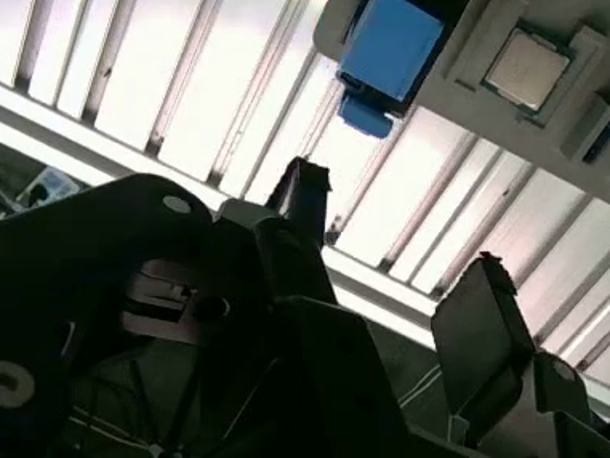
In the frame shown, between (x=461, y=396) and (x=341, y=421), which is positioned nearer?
(x=341, y=421)

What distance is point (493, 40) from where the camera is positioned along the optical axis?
0.32 m

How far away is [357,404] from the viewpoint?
0.251ft

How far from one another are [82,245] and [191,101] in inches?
11.72

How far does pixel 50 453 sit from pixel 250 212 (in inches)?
2.52

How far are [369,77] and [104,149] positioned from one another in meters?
0.24

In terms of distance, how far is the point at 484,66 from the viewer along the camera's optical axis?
0.33m

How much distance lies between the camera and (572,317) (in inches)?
16.13

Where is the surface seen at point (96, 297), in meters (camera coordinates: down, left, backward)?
(0.009, 0.028, -0.086)

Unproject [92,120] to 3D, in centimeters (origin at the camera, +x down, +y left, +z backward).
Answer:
(-6.3, 12.5, -39.1)

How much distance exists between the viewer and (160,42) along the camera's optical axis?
362mm

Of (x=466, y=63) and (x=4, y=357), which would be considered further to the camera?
(x=466, y=63)

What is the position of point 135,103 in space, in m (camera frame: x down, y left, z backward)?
(-0.072, 0.097, -0.380)

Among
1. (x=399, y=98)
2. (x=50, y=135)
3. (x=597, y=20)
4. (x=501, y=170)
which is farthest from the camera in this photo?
(x=50, y=135)

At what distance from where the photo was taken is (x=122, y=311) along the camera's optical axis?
9.9cm

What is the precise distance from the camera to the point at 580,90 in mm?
335

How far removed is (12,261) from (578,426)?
83 millimetres

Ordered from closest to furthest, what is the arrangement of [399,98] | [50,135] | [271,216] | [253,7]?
[271,216] < [399,98] < [253,7] < [50,135]

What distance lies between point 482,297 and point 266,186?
0.27 m

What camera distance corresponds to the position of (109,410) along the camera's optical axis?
5.174ft

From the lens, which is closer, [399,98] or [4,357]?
[4,357]

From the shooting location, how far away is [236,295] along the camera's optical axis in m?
0.10

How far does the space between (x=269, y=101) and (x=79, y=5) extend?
112mm
